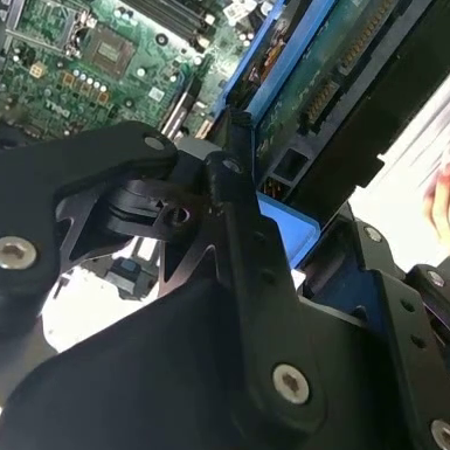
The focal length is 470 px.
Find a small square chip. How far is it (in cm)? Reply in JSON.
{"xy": [110, 53], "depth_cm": 44.1}
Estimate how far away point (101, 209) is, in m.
0.101
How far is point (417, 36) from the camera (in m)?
0.104
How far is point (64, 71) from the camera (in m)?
0.454
